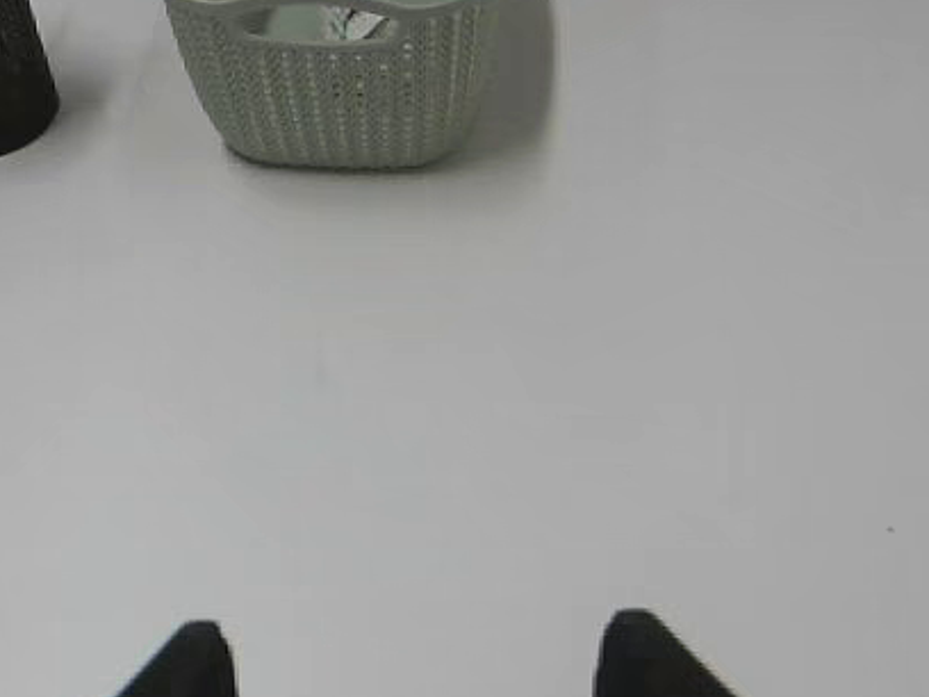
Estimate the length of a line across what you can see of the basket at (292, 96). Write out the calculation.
Actual size ≈ 13.2 cm
Edges: (187, 67), (488, 67)
Size in the image = 488 − 187 = 301 px
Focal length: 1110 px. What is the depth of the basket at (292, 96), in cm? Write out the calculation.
Distance from the camera = focal length × actual size / size in the image = 1110 × 13.2 / 301 = 48.7 cm
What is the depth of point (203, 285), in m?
0.482
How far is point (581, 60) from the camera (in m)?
0.575
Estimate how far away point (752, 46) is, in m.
0.577
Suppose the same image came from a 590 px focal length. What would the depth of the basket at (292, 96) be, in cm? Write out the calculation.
Distance from the camera = focal length × actual size / size in the image = 590 × 13.2 / 301 = 25.9 cm
